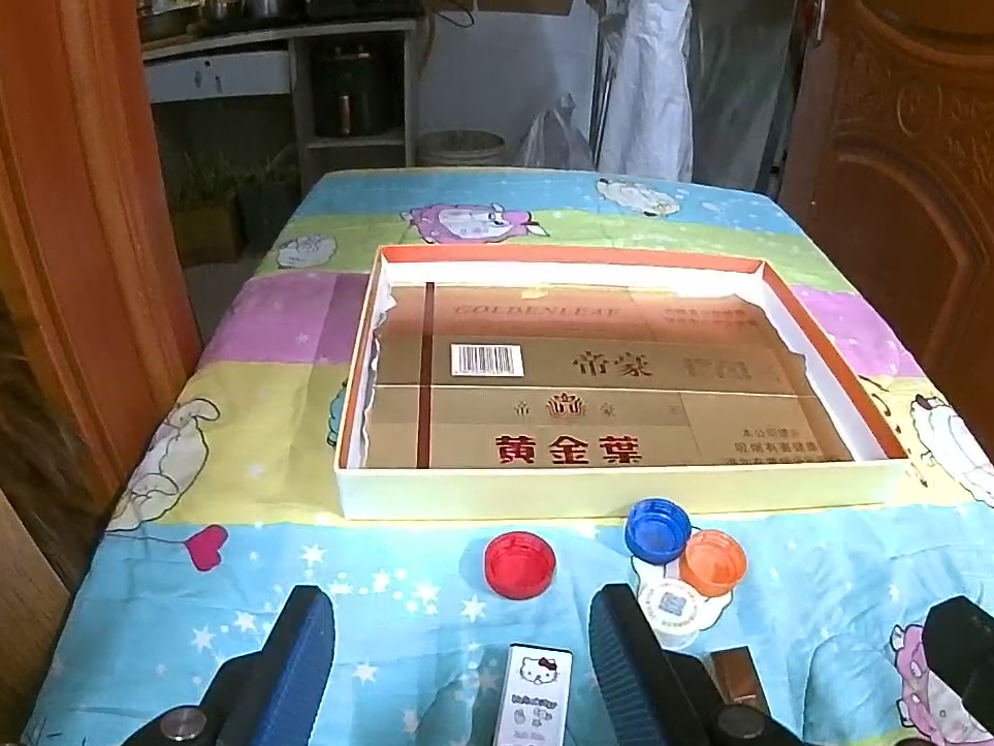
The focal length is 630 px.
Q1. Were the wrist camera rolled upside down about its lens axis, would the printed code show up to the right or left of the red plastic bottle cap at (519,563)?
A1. left

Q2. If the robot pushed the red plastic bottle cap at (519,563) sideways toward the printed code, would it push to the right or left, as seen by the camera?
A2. right

